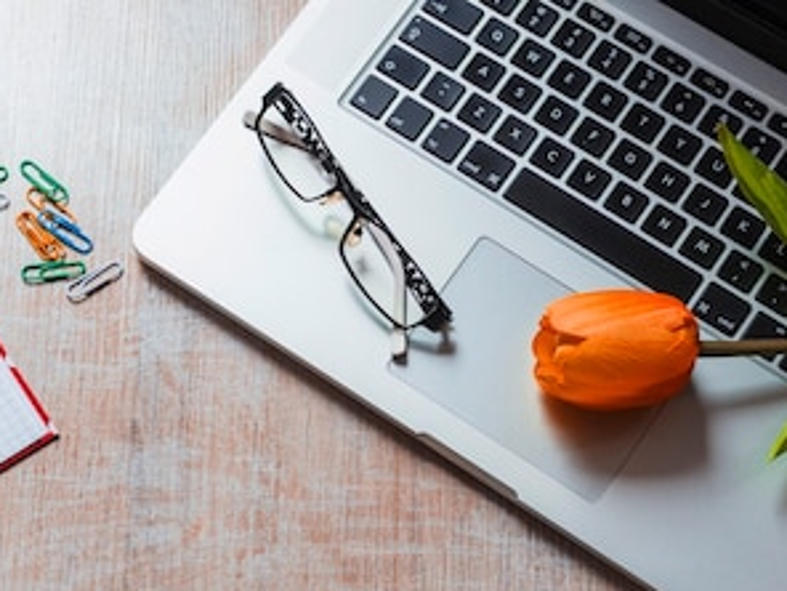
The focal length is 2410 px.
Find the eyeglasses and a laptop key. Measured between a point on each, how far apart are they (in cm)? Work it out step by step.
Eyeglasses: pixel (365, 224), depth ≈ 107.1 cm
Laptop key: pixel (602, 235), depth ≈ 107.2 cm
Difference across the image ≈ 10.6 cm
Depth difference = 107.2 - 107.1 = 0.1 cm
Total distance = √(difference across the image² + depth difference²) = √(10.6² + 0.1²) = 10.6 cm
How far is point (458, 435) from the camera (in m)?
1.051
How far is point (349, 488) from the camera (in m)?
1.061
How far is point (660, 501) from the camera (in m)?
1.040
